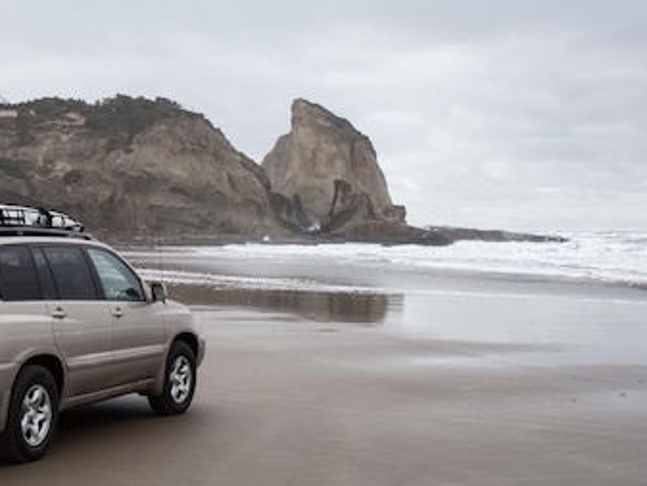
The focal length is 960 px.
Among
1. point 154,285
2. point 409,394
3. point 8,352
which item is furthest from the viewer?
point 409,394

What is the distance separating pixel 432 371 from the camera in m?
12.1

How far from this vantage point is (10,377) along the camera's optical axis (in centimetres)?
659

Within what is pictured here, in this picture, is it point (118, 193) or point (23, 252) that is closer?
point (23, 252)

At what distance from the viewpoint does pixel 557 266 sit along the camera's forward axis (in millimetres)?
38889

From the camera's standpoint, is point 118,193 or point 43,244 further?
point 118,193

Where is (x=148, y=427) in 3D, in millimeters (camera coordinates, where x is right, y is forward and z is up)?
(-1545, 8411, -1632)

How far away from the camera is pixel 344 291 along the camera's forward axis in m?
25.3

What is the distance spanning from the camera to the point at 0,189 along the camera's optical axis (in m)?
70.6

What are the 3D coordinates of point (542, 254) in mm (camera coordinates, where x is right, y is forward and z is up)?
(10678, 48499, -545)

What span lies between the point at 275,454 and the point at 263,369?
4376 mm

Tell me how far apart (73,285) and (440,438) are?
3.31 meters

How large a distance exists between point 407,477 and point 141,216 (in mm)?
71704

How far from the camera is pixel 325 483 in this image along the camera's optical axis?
21.8 ft

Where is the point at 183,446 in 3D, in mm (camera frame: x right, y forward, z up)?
(-1124, 7649, -1631)

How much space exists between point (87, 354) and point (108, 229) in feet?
221

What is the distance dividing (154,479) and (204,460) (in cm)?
67

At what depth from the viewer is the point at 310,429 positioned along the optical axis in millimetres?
8464

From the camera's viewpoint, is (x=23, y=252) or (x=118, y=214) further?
(x=118, y=214)

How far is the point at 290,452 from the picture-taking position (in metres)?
7.55

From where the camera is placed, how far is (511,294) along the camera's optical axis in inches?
970

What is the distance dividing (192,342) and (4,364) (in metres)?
2.91

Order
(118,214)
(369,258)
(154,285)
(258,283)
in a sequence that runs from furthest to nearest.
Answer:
(118,214)
(369,258)
(258,283)
(154,285)
